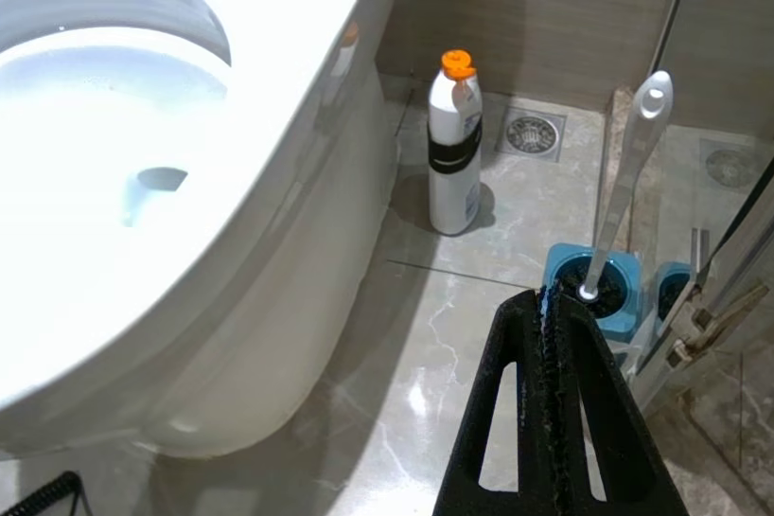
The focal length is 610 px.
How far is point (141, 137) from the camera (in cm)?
59.2
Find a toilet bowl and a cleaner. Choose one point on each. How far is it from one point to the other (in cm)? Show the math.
Toilet bowl: at (134, 159), depth ~ 59.9 cm
Cleaner: at (454, 100), depth ~ 65.3 cm
Offset across the image ~ 32.1 cm
Depth offset = 65.3 - 59.9 = 5.4 cm
Straight-line distance = sqrt(offset across the image**2 + depth offset**2) = sqrt(32.1**2 + 5.4**2) = 32.6 cm
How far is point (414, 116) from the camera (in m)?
0.976
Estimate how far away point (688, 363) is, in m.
0.497
